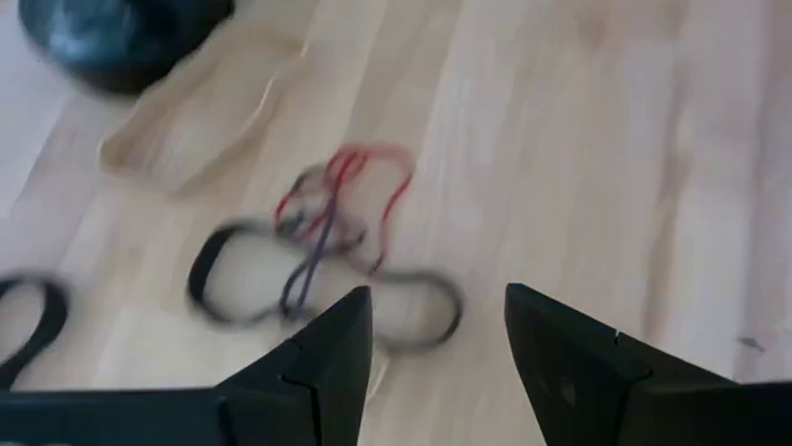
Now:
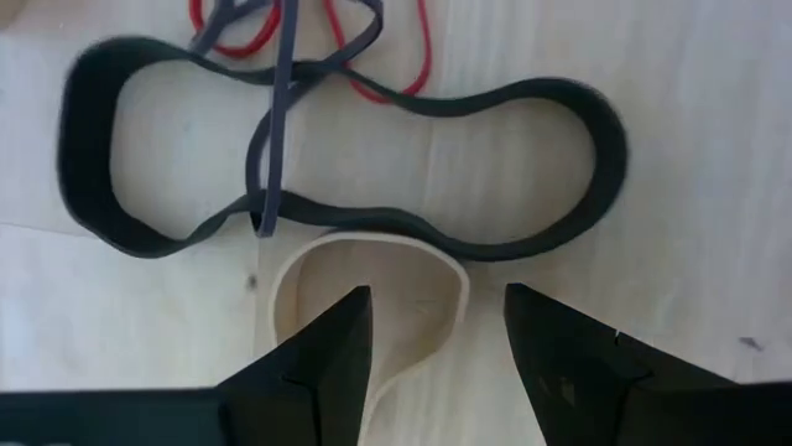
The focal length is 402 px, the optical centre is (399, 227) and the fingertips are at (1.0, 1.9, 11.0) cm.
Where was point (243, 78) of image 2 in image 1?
[294, 250]
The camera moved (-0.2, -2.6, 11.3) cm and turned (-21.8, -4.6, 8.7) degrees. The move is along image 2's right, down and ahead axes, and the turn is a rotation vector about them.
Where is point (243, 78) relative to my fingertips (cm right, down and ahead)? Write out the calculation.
In image 1: (294, 250)
Lens distortion: small
Without the rotation = (294, 250) rotated by (21.8, 4.6, -8.7) degrees = (317, 108)
Disparity in x = 317 - 243 = 74 px
Pixels from centre = 317 - 399 = -82 px
Depth = (focal length · move right - pixels from centre · move ahead) / disparity = (402 · (-0.2) - (-82) · 11.3) / 74 = (-80.4 - (-926.6)) / 74 = 846.2 / 74 = 11.4 cm
Right of the camera = (x - centre x) · depth / focal length = (243 - 399) · 11.4 / 402 = -4.4 cm
Down from the camera = (y - centre y) · depth / focal length = (78 - 227) · 11.4 / 402 = -4.2 cm
Offset = (right, down, depth) - fingertips = (-4.4, -4.2, 11.4) - (1.0, 1.9, 11.0) = (-5.4, -6.1, 0.4) cm
Between the fingers? no
